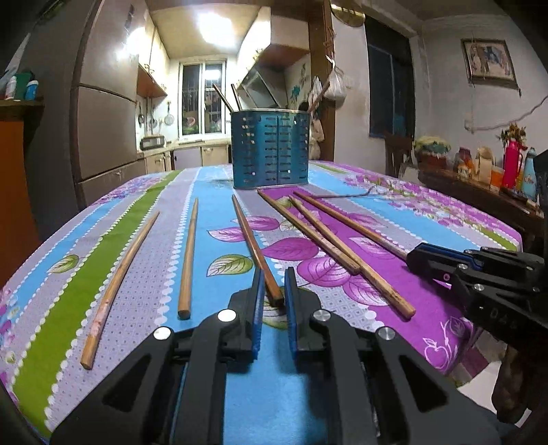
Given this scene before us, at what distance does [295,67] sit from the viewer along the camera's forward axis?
1.677m

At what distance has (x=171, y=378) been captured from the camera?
0.171 ft

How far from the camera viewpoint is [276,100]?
1.941 metres

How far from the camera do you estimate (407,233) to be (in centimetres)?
19.5

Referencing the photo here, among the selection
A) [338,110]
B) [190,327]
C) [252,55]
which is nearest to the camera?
[190,327]

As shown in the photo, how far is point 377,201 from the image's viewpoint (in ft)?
0.980

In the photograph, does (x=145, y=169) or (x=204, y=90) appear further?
(x=204, y=90)

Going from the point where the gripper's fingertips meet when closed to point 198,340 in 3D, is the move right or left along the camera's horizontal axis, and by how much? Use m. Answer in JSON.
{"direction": "left", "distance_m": 0.027}

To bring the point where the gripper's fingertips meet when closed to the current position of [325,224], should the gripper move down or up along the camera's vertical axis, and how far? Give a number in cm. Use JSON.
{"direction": "up", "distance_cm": 3.7}

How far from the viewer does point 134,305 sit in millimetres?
104

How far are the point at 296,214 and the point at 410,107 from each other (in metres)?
2.349

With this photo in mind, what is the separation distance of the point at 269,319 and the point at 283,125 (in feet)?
1.048

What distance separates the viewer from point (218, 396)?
0.145 ft

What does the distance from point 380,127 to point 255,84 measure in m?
1.517

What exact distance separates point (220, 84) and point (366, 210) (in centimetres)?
364.0

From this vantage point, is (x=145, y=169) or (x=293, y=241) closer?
(x=293, y=241)

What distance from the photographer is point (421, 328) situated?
0.279ft

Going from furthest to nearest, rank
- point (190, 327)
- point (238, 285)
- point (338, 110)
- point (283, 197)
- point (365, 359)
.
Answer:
point (338, 110), point (283, 197), point (238, 285), point (190, 327), point (365, 359)

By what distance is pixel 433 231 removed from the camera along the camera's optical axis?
199 mm

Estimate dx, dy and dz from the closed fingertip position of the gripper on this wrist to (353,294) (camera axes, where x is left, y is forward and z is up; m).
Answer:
(-0.049, -0.011, -0.007)

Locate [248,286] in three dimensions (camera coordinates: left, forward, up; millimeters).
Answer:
(17, 130, -38)

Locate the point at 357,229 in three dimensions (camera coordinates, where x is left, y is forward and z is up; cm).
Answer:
(-8.4, 20.2, -0.3)

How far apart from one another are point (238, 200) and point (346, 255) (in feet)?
0.639

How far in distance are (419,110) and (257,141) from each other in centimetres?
236.6

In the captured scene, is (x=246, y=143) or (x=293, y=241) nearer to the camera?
(x=293, y=241)

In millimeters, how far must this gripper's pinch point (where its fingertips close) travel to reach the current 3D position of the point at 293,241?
62

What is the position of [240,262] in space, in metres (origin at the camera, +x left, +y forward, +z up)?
(0.026, 0.154, -0.027)
